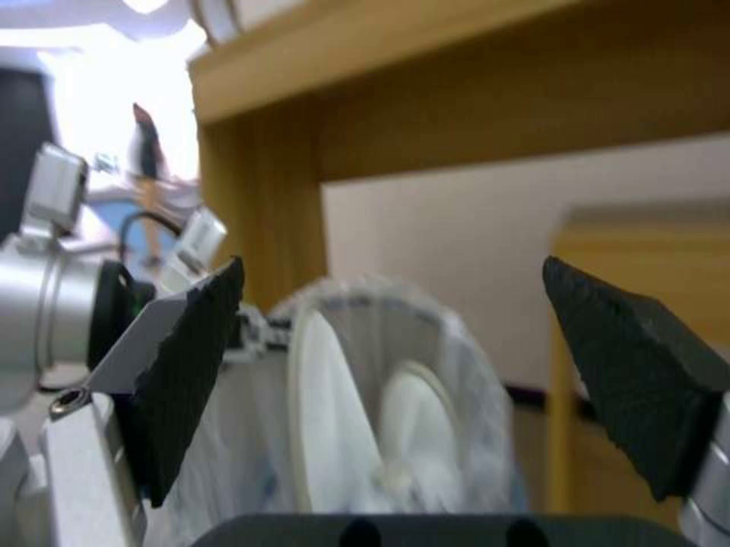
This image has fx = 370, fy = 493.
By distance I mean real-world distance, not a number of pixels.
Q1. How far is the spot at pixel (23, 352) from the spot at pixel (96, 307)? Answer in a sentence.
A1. It comes to 4.6 centimetres.

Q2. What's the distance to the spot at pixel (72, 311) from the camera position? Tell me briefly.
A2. About 26.4 centimetres from the camera.

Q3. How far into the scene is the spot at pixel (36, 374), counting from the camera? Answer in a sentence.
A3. I'd estimate 25.9 centimetres.

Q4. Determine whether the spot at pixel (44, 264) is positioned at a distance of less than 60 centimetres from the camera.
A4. Yes

